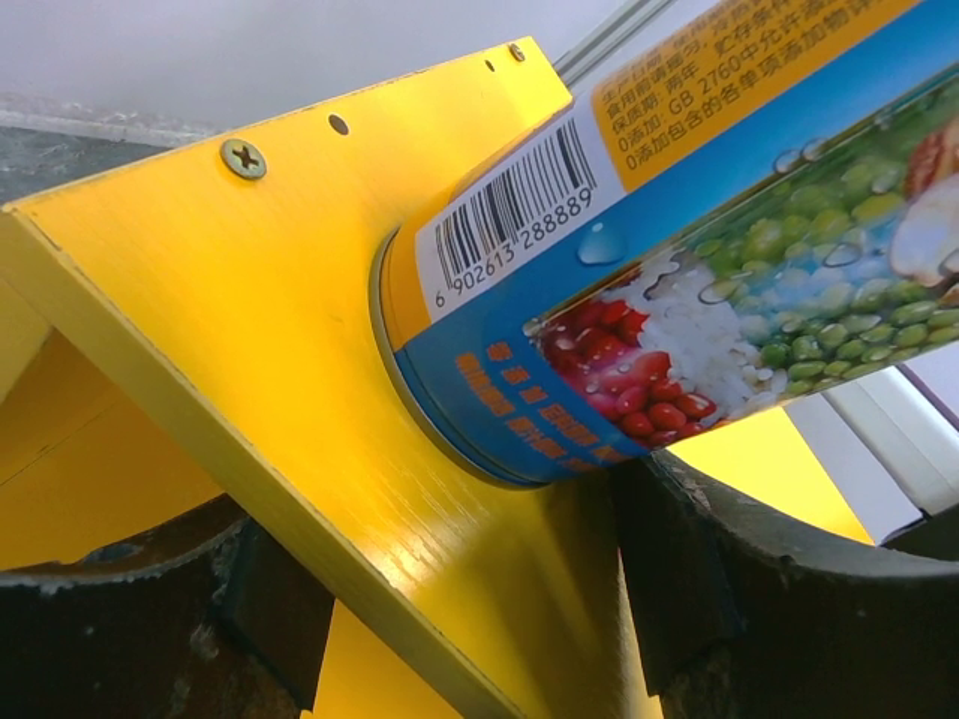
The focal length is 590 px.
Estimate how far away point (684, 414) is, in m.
0.09
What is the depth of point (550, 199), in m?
0.08
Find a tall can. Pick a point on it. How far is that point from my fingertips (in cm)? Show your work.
Where the fingertips would meet: at (479, 434), depth ≈ 14.9 cm
Tall can: at (721, 240), depth ≈ 7.3 cm
Forward = object depth − fingertip depth = 7.3 − 14.9 = -7.6 cm
Right of the fingertips ≈ 3.1 cm
Down from the fingertips ≈ -3.4 cm
Total distance = √(forward² + right² + down²) = √((-7.6)² + 3.1² + (-3.4)²) = 8.9 cm
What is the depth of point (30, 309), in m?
0.08
